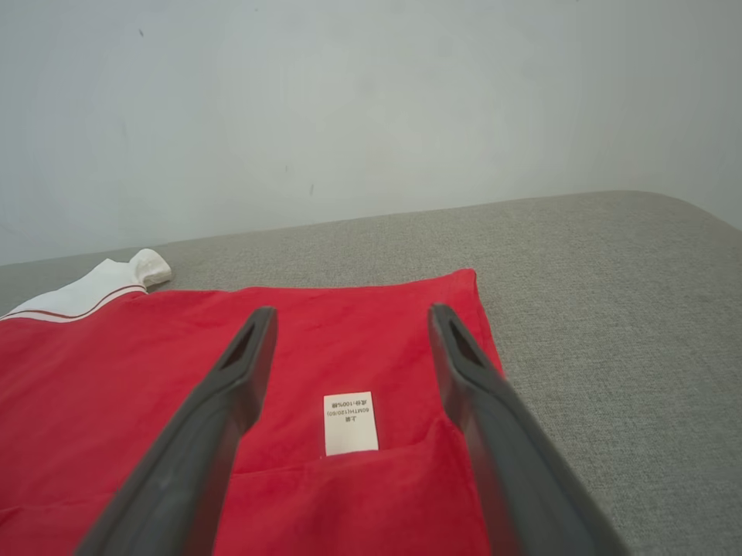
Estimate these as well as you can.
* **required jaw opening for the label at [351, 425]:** 2.5 cm
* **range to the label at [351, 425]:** 19.5 cm
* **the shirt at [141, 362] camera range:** 26.0 cm
